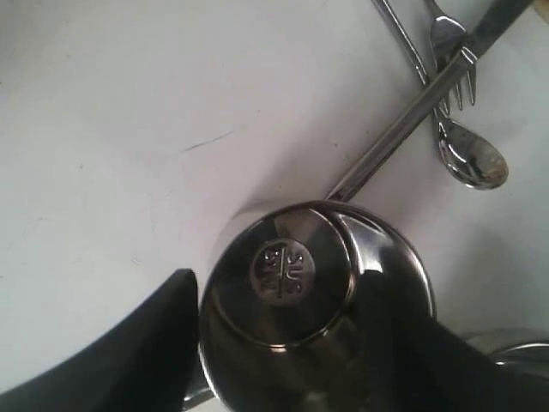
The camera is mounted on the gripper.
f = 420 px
Query: Please determine how far apart point (483, 363) and point (293, 22) are.
(1) 407 mm
(2) 193 mm
Result: (2) 193 mm
Query: Give me the range from the camera to point (36, 61).
(1) 52 mm
(2) 103 mm
(3) 206 mm
Result: (3) 206 mm
Query: Find the depth of point (508, 239).
(1) 483 mm
(2) 970 mm
(3) 240 mm
Result: (3) 240 mm
Query: Which of point (482, 163) and point (483, 363) is the camera farther from?
(1) point (482, 163)
(2) point (483, 363)
Result: (1) point (482, 163)
Query: How far does point (293, 22) lie from the point of view of this shot?
(1) 224 mm
(2) 51 mm
(3) 107 mm
Result: (1) 224 mm
Query: what's the real distance point (36, 61) to point (316, 51)
(1) 139 mm
(2) 92 mm
(3) 60 mm
(4) 40 mm
Result: (1) 139 mm
